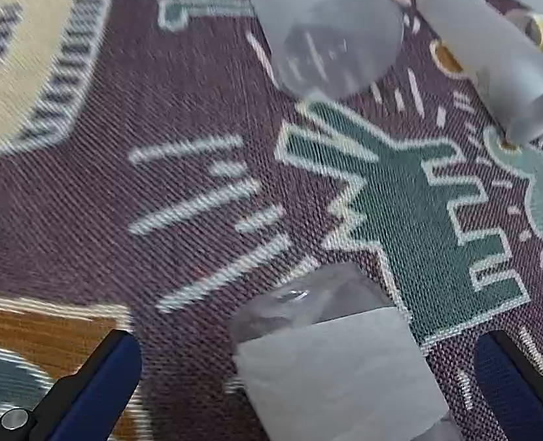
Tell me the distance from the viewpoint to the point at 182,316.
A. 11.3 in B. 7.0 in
B
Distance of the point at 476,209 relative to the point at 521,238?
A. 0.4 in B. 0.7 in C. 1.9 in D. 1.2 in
C
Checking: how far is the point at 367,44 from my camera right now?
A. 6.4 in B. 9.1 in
B
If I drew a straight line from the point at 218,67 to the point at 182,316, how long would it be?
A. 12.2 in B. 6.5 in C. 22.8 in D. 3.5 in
B
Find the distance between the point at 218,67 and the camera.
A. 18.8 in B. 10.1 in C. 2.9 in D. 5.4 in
B
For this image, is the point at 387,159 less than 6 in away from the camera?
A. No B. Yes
A
